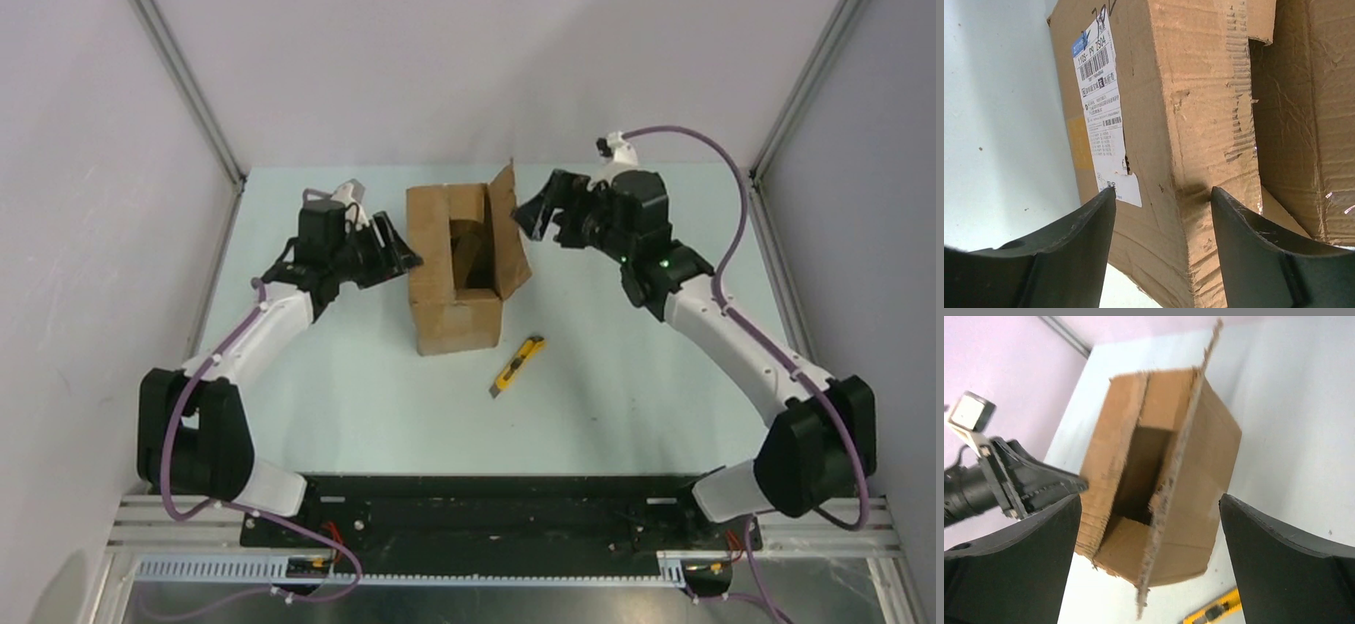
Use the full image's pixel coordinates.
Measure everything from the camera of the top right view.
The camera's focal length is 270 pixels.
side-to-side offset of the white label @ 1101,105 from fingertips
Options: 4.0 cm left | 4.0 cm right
4.0 cm left
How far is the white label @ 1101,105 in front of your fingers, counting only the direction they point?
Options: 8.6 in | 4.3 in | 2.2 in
2.2 in
